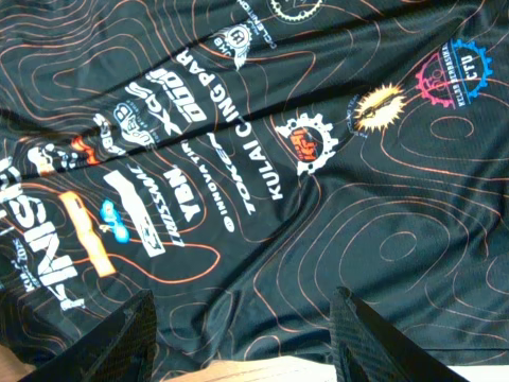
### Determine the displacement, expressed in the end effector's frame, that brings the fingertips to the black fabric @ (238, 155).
left: 0.4 centimeters / down: 2.3 centimeters / forward: 20.4 centimeters

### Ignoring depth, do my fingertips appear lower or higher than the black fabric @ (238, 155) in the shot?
lower

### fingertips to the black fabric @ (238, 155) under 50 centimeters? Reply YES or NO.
YES

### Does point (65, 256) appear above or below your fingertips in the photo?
above

